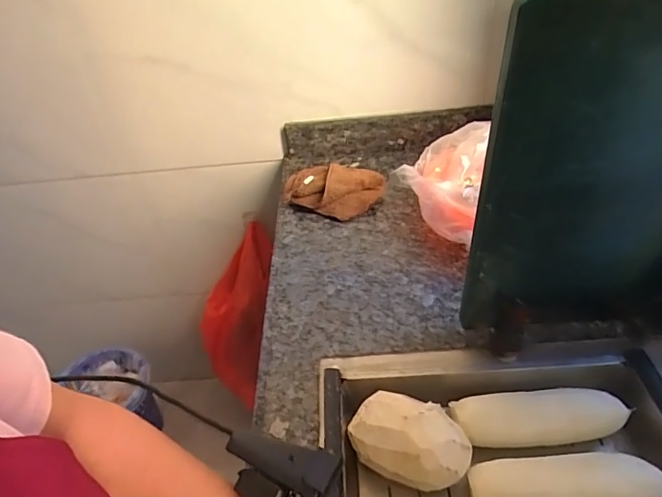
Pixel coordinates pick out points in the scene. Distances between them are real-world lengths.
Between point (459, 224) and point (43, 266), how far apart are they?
1.060 m

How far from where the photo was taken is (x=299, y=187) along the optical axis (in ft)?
2.787

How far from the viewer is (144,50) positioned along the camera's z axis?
843mm

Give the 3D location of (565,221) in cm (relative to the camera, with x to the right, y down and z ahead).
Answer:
(23.9, -2.7, 47.4)

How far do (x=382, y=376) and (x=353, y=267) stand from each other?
8.10 inches

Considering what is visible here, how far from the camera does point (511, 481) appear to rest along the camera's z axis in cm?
47.2

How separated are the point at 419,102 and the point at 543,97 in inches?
32.44

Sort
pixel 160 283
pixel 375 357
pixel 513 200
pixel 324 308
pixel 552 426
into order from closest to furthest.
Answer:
1. pixel 513 200
2. pixel 552 426
3. pixel 375 357
4. pixel 324 308
5. pixel 160 283

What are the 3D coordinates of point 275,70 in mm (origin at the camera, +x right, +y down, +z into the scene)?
(-109, -347, 897)

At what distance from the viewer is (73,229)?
3.747 ft

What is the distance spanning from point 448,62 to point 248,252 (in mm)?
620

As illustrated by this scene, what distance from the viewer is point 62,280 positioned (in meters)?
1.203

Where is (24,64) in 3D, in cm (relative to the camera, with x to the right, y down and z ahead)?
(-64.3, -38.5, 94.9)

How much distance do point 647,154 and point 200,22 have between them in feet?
2.269

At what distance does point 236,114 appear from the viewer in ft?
3.113

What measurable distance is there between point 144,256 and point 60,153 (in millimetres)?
322

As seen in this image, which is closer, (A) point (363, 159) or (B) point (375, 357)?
(B) point (375, 357)

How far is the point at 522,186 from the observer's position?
0.447m

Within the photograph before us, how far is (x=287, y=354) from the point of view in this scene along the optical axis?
1.998 ft

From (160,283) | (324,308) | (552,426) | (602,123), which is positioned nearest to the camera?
(602,123)

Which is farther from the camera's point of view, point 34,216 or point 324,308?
point 34,216

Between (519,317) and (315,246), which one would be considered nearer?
(519,317)

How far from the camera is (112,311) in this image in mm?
1261
